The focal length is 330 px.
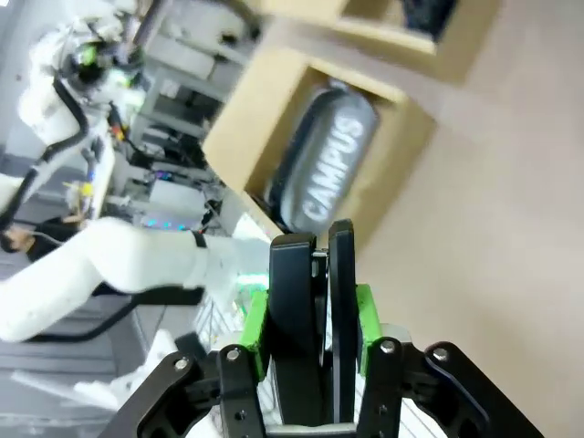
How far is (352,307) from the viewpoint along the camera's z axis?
0.13 meters

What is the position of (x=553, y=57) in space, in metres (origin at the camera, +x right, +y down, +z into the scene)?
(0.314, -0.202, 0.270)

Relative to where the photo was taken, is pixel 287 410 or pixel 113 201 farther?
pixel 113 201

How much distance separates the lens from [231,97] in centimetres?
60.5

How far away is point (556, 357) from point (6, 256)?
13.587 ft

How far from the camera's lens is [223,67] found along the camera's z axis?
8.716 ft

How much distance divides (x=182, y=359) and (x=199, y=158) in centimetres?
240.3

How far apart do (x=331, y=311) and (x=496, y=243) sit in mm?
279

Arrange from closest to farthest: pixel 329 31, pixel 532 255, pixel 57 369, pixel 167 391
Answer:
1. pixel 167 391
2. pixel 532 255
3. pixel 329 31
4. pixel 57 369

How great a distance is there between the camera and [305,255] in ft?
0.46

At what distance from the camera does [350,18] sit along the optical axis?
1.405ft

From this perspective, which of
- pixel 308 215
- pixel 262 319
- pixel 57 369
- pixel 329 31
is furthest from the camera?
pixel 57 369

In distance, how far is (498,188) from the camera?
322 millimetres

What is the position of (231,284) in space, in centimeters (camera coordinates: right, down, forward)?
(-13.1, 12.6, 70.5)

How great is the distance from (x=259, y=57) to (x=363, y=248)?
390 mm

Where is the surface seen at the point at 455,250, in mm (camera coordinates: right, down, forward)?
(189, 28, 352)

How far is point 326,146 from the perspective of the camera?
43.9cm

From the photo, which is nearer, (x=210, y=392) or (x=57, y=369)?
(x=210, y=392)

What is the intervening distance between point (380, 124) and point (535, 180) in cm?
22.6

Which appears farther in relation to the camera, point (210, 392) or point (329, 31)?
point (329, 31)

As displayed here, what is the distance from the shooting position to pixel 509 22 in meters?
0.31

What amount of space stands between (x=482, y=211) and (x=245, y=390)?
34.0cm

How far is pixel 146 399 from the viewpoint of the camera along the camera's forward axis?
0.09 metres
